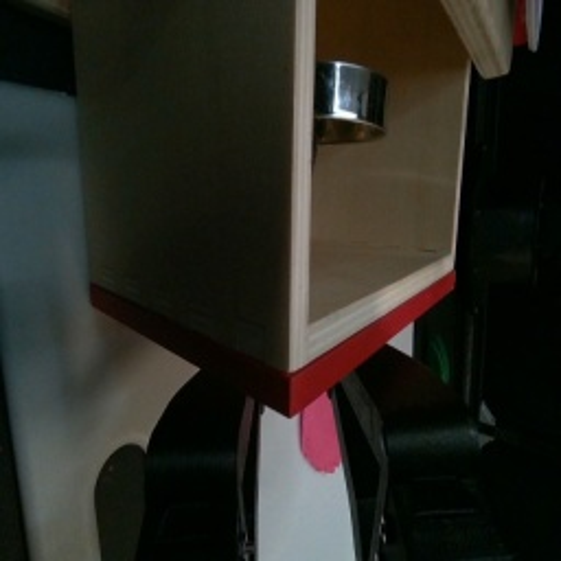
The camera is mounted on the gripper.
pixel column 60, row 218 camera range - 104 mm.
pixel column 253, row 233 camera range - 67 mm.
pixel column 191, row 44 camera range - 72 mm.
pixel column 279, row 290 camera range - 65 mm.
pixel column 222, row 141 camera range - 70 mm.
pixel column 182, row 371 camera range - 141 mm.
